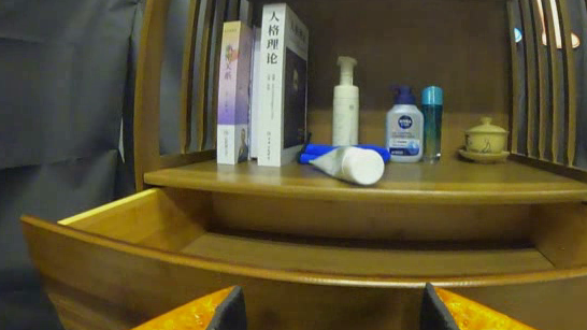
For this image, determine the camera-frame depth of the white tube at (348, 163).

34.4 cm

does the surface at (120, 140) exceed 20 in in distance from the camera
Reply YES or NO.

YES

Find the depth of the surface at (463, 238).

45.2 cm

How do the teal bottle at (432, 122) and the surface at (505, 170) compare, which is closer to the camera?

the surface at (505, 170)

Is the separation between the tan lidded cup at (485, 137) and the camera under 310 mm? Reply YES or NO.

NO

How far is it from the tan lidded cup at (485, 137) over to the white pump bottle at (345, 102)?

24.2 cm

